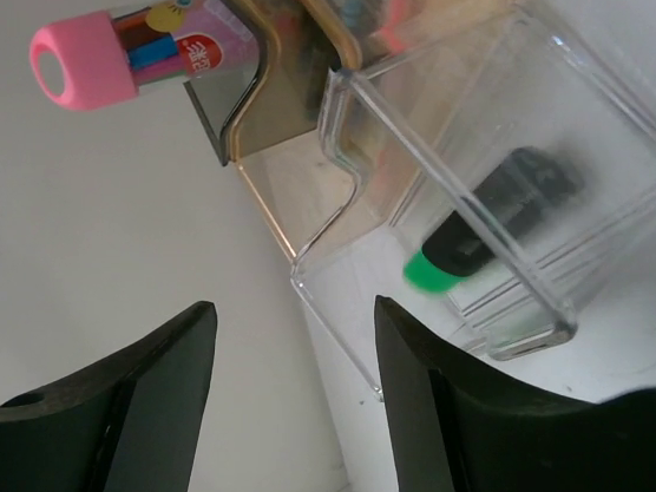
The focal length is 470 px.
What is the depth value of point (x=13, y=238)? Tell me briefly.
Depth: 15.0 inches.
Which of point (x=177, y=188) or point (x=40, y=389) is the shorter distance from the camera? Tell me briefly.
That would be point (x=40, y=389).
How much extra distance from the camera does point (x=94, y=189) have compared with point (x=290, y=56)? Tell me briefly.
Around 7.1 inches deeper.
